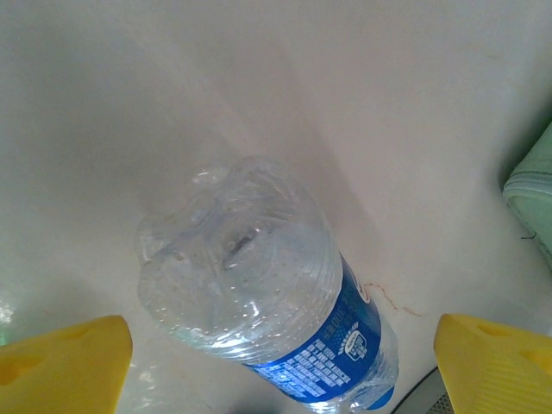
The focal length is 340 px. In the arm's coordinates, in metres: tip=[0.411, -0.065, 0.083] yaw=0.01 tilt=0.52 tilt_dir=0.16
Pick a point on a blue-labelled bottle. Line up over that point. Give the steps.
Blue-labelled bottle: pixel (246, 278)
Spot straight below the gripper: (272, 320)
Offset right in the picture ~ -0.006 m
Offset up in the picture ~ 0.015 m
Picture right, in the arm's axes = (cos(yaw), sin(yaw)) = (cos(0.01), sin(0.01)) = (1.000, 0.010)
Picture up, in the arm's axes = (-sin(yaw), cos(yaw)) = (-0.010, 1.000)
Move = offset right * picture right + offset up * picture up = -0.006 * (1.000, 0.010) + 0.015 * (-0.010, 1.000) = (-0.006, 0.015) m
Goal = tip + move = (0.411, -0.065) + (-0.006, 0.015) = (0.405, -0.050) m
Length of the move = sqrt((-0.006)**2 + 0.015**2) = 0.016 m
Lined up before moving (within 0.02 m)? 0.016 < 0.02, so yes
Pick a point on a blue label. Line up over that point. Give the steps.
Blue label: pixel (316, 373)
Spot straight below the gripper: (272, 320)
Offset right in the picture ~ 0.016 m
Offset up in the picture ~ -0.027 m
Picture right, in the arm's axes = (cos(yaw), sin(yaw)) = (cos(0.01), sin(0.01)) = (1.000, 0.010)
Picture up, in the arm's axes = (-sin(yaw), cos(yaw)) = (-0.010, 1.000)
Move = offset right * picture right + offset up * picture up = 0.016 * (1.000, 0.010) + (-0.027) * (-0.010, 1.000) = (0.016, -0.027) m
Goal = tip + move = (0.411, -0.065) + (0.016, -0.027) = (0.427, -0.092) m
Length of the move = sqrt(0.016**2 + (-0.027)**2) = 0.031 m
Lined up before moving (within 0.02 m)? 0.031 >= 0.02, so no
